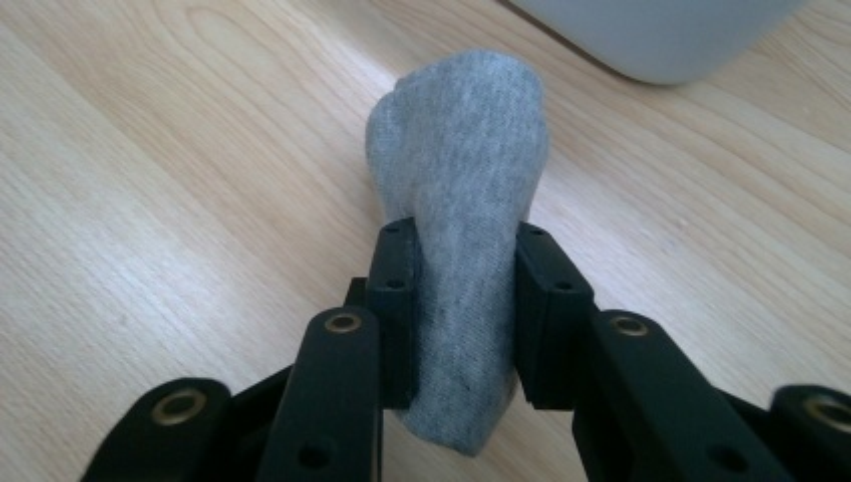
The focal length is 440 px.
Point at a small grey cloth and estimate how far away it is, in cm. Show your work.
Pixel: (456, 129)
Opposite edges: (457, 55), (457, 450)
Size in pixels = 450 - 55 = 395 px
True size ≈ 8.1 cm
Distance = focal length · true size / size in pixels = 440 · 8.1 / 395 = 9.0 cm
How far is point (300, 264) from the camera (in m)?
0.134
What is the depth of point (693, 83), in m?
0.155
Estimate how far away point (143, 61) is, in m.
0.145
